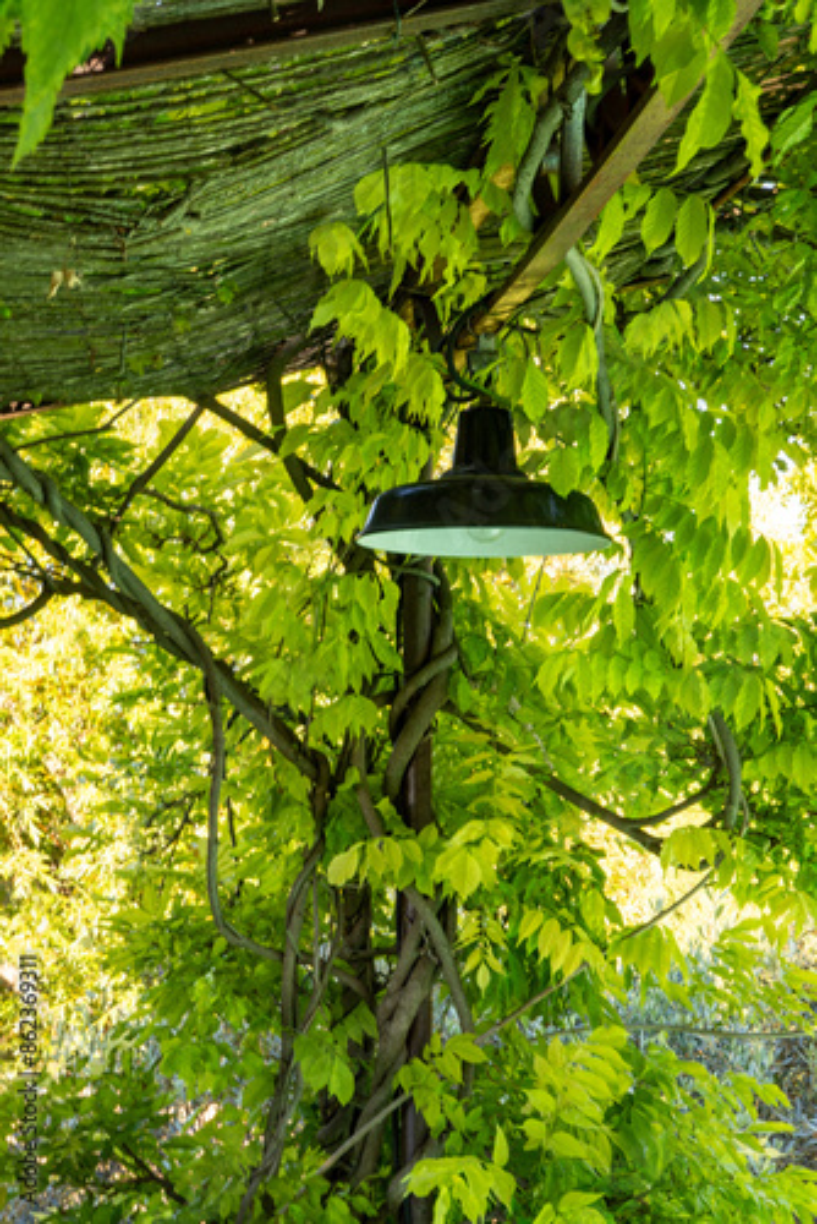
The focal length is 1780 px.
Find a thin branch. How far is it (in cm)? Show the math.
Location: (214, 818)
Edges: (204, 647), (238, 946)
Size in pixels = √((238 - 204)² + (946 - 647)²) = 301 px
Real size ≈ 53.9 cm
Distance = focal length × real size / size in pixels = 1780 × 53.9 / 301 = 318.7 cm
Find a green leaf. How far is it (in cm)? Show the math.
Location: (708, 113)
Edges: (678, 170), (727, 59)
Size in pixels = √((727 - 678)² + (170 - 59)²) = 121 px
Real size ≈ 11.3 cm
Distance = focal length × real size / size in pixels = 1780 × 11.3 / 121 = 166.2 cm
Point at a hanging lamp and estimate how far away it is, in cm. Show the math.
Location: (483, 503)
Edges: (373, 505), (595, 507)
Size in pixels = √((595 - 373)² + (507 - 505)²) = 222 px
Real size ≈ 27.5 cm
Distance = focal length × real size / size in pixels = 1780 × 27.5 / 222 = 220.5 cm
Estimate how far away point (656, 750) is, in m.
3.350
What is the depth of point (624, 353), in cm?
248.1
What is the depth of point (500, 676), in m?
3.222
